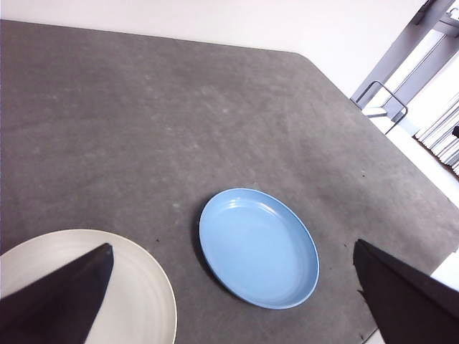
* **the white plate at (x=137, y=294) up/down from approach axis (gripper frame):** 7.8 inches down
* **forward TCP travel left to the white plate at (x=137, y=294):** 8.1 inches
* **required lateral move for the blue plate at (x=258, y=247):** right
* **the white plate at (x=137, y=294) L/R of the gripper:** left
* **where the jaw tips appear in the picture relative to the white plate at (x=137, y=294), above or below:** above
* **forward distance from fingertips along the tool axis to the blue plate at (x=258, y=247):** 12.6 inches
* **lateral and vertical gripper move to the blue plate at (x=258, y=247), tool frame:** 1.4 inches right, 8.3 inches down
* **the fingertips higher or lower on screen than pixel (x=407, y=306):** higher
